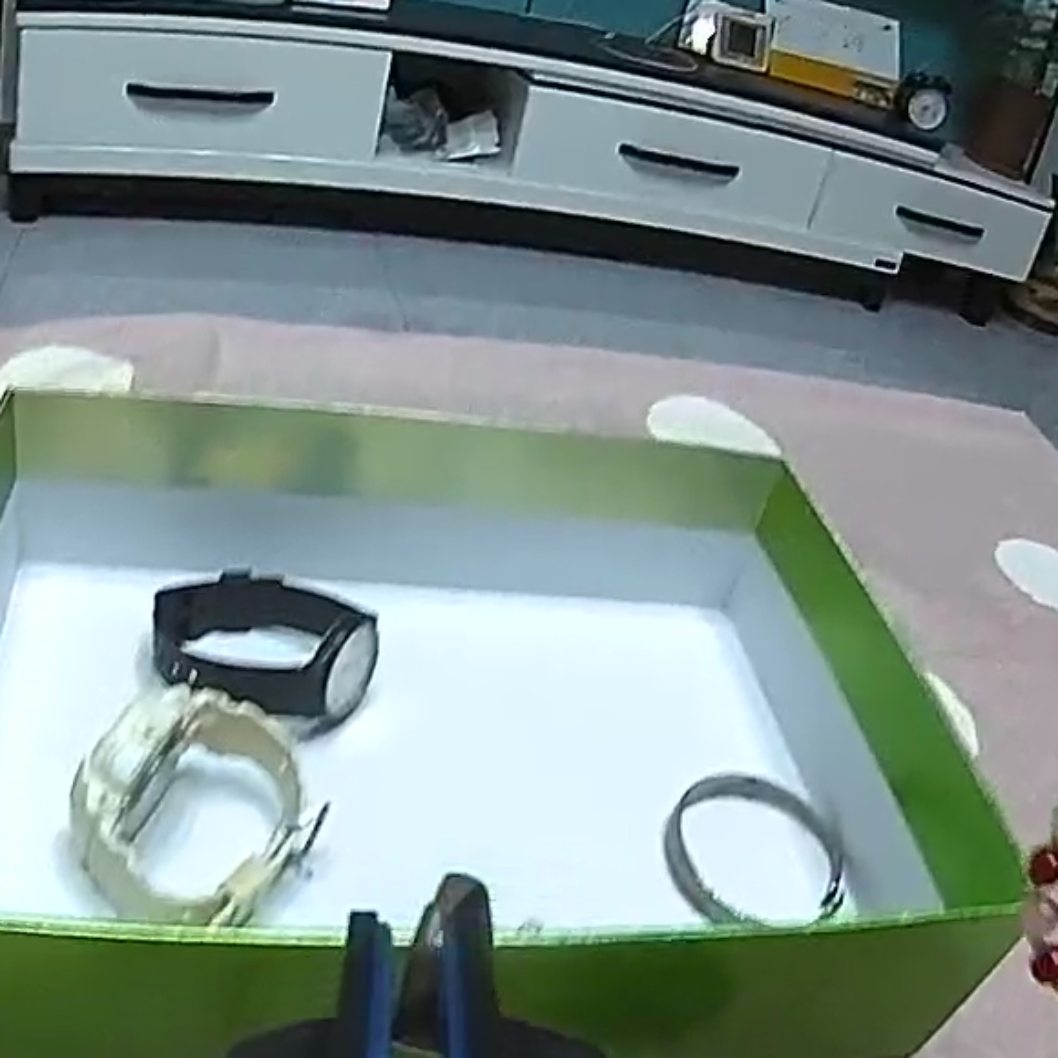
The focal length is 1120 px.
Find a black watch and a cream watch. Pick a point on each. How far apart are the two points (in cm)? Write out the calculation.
Black watch: pixel (321, 690), depth ≈ 33.3 cm
Cream watch: pixel (119, 788), depth ≈ 27.4 cm
Difference across the image ≈ 5.2 cm
Depth difference = 33.3 − 27.4 = 5.9 cm
Total distance = √(difference across the image² + depth difference²) = √(5.2² + 5.9²) = 7.9 cm
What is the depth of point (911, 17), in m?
1.919
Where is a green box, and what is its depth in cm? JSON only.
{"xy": [28, 995], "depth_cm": 21.3}
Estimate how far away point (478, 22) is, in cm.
173.5
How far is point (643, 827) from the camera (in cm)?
34.1
